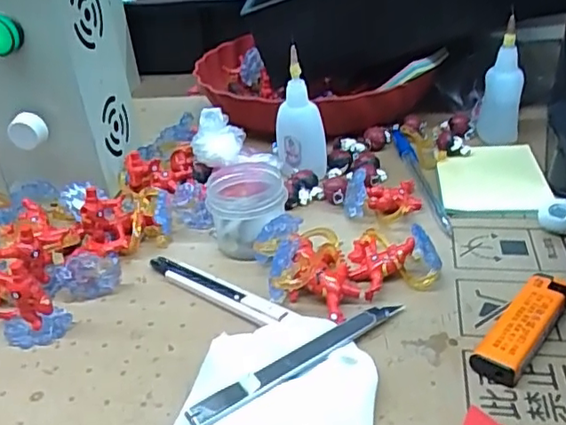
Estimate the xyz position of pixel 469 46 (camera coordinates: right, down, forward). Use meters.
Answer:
(0.179, -0.159, 0.576)

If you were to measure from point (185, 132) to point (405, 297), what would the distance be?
11.17 inches

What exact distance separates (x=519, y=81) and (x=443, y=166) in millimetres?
98

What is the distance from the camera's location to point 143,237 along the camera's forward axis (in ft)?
1.449

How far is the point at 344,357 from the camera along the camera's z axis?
1.003 feet

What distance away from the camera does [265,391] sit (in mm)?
290

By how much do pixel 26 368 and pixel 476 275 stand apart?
10.64 inches

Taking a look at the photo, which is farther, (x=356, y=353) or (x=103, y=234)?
(x=103, y=234)

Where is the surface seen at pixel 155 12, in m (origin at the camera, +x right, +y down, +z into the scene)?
(-0.172, -0.269, 0.806)

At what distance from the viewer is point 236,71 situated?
2.206 ft

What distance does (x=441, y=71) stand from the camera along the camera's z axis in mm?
581

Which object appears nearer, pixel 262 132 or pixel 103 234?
pixel 103 234

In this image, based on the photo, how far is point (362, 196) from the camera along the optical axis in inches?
17.03

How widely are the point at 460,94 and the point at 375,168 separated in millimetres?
141

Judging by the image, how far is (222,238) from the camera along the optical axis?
16.11 inches

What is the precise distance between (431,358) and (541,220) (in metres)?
0.151

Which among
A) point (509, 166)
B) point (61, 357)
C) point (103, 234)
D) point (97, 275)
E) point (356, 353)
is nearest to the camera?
point (356, 353)

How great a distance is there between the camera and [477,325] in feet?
1.083

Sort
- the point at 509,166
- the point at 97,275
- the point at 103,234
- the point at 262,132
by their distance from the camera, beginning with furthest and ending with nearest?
the point at 262,132 > the point at 509,166 > the point at 103,234 > the point at 97,275

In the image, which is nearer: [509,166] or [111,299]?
[111,299]

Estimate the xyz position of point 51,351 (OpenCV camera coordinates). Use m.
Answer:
(-0.134, 0.080, 0.346)

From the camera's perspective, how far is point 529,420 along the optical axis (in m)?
0.274

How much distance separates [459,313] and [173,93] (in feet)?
1.699
